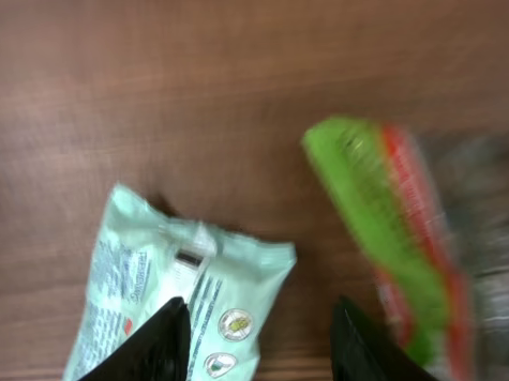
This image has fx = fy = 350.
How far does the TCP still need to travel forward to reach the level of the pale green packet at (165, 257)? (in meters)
0.037 meters.
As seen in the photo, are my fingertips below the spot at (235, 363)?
No.
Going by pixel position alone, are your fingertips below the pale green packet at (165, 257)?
Yes.
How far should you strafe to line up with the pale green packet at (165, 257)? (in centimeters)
From here, 3.6 centimeters left.
